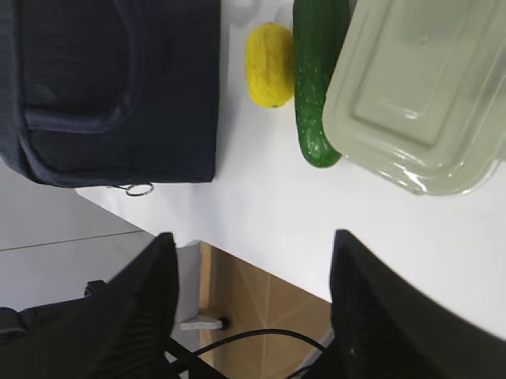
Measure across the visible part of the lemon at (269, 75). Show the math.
Physical size ~ 6.7 cm
Endpoints: (269, 23), (269, 106)
Size in pixels = 106 - 23 = 83 px
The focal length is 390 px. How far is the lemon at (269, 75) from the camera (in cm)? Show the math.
Depth = focal length * physical size / size in pixels = 390 * 6.7 / 83 = 31.5 cm
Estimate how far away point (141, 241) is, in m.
1.41
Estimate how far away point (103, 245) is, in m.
1.33
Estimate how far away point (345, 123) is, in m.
0.23
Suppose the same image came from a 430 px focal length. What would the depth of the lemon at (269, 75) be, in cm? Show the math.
Depth = focal length * physical size / size in pixels = 430 * 6.7 / 83 = 34.7 cm
